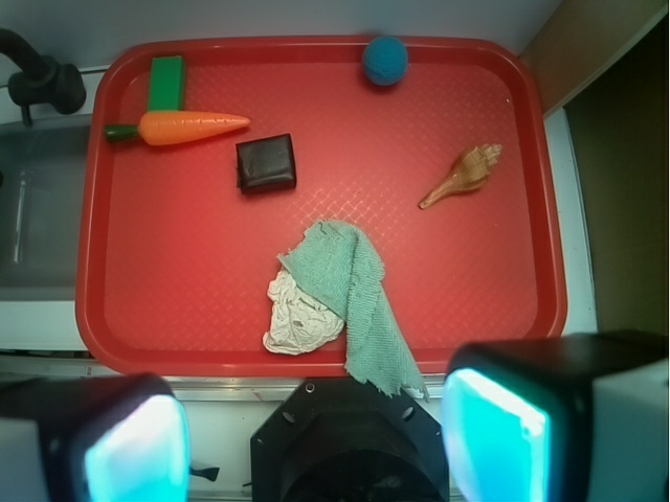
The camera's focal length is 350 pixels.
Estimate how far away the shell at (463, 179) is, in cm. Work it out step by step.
True size ~ 2.9 cm
Endpoints: (451, 168), (475, 190)
Size in the image = sqrt((475 - 451)**2 + (190 - 168)**2) = 33 px
Depth = focal length * true size / size in the image = 350 * 2.9 / 33 = 30.8 cm
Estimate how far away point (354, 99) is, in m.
0.326
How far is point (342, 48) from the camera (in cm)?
32.1
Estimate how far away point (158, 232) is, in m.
0.306
